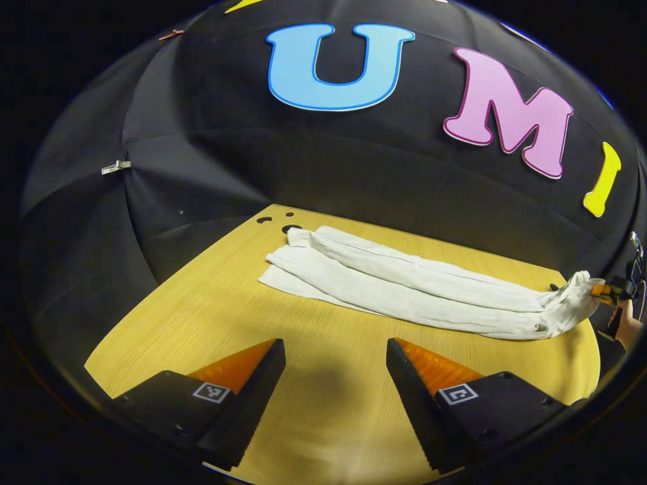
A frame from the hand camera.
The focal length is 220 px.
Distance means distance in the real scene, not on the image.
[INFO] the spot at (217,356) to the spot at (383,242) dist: 47.3 cm.
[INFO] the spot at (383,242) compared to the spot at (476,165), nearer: The spot at (476,165).
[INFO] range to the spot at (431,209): 50.4 cm.
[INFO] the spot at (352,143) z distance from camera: 44.2 cm.
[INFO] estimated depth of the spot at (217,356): 22.8 cm.
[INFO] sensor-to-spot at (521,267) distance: 46.8 cm.
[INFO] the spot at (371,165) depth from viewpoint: 47.3 cm.
